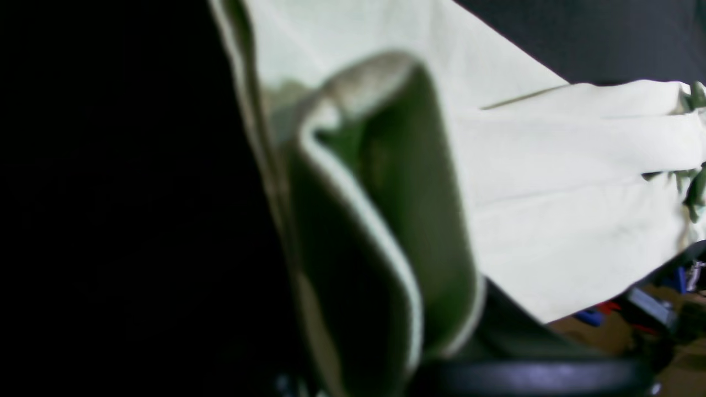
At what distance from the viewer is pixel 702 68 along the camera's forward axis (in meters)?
0.249
